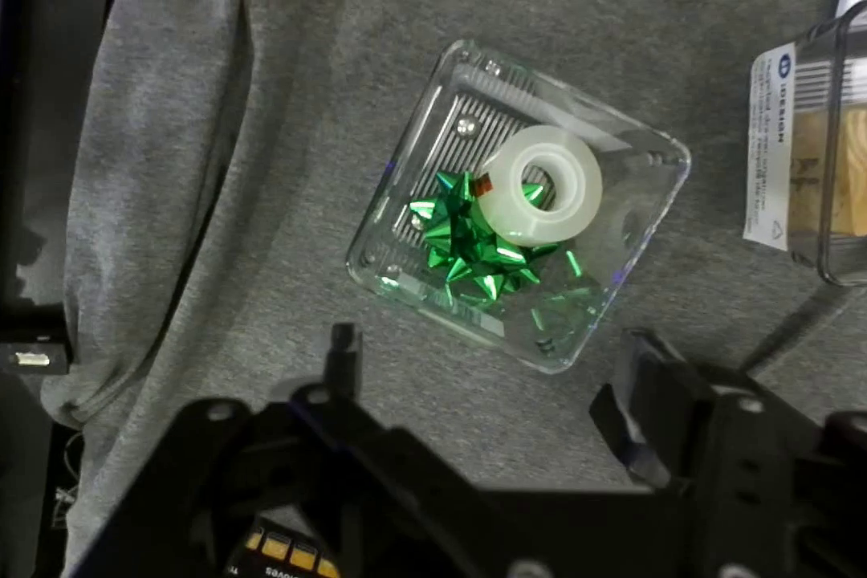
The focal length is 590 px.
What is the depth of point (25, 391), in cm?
34.6
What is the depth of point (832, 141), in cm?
23.1
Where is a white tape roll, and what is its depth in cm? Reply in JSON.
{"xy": [543, 147], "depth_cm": 27.2}
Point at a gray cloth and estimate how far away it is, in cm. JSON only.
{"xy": [254, 97], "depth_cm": 27.3}
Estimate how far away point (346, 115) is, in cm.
29.6
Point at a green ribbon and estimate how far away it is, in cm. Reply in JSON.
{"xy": [479, 258], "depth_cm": 28.5}
